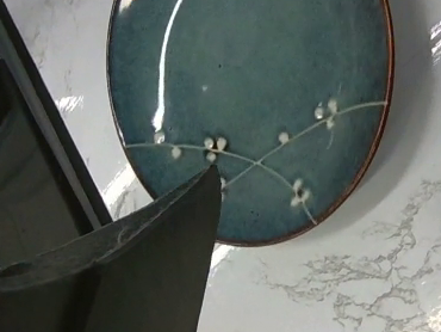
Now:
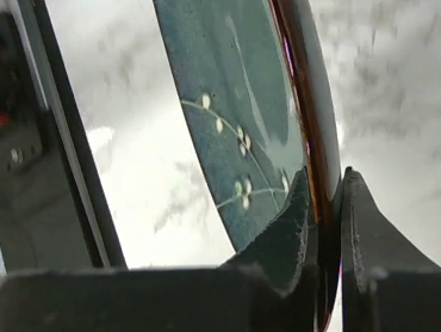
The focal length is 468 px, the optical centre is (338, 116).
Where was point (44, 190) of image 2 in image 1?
[12, 153]
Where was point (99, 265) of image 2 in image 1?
[82, 225]
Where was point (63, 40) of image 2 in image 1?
out of view
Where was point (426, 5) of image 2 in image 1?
out of view
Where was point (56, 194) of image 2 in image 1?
[24, 153]
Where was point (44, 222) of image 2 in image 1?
[19, 190]
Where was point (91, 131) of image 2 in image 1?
[45, 70]
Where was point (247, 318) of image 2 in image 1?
on the gripper
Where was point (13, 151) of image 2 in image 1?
out of view
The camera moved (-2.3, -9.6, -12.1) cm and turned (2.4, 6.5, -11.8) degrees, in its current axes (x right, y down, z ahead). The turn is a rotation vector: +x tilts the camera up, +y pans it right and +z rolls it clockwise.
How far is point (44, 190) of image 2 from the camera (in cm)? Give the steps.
Same point in image 1: (12, 153)
Lens distortion: too large to triangulate
Estimated depth ≈ 50.5 cm
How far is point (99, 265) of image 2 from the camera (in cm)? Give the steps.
Same point in image 1: (82, 225)
Lens distortion: small
With the camera's turn undone = (82, 225) rotated by (-2.4, -6.5, 11.8) degrees = (-15, 190)
Parallax in x = -15 − 99 = -114 px
Pixels from centre = -15 − 338 = -353 px
Depth = (focal length × move right − pixels from centre × move ahead) ÷ parallax = (468 × (-2.3) − (-353) × (-12.1)) ÷ (-114) = (-1076.4 − 4271.3) ÷ (-114) = -5347.7 ÷ (-114) = 46.9 cm
